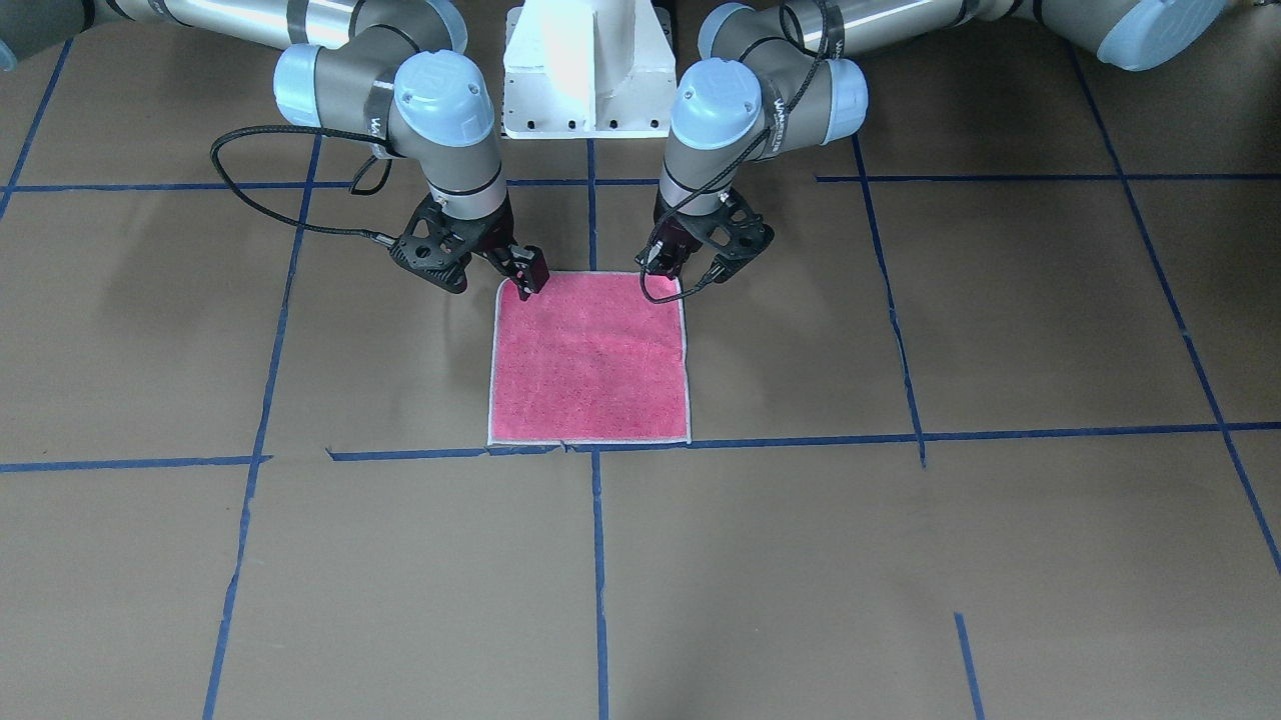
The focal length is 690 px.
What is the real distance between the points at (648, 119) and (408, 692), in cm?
80.6
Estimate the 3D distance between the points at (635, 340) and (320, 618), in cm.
47.6
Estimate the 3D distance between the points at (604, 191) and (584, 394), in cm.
31.3
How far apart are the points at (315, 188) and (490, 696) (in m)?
0.707
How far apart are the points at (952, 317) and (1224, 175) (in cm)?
54.4
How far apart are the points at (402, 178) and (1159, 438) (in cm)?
105.4
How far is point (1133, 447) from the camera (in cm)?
86.3
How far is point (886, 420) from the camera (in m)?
0.864
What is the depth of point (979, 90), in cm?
110.1
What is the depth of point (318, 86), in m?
0.599
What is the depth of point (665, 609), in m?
0.759
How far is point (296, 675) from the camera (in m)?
0.721
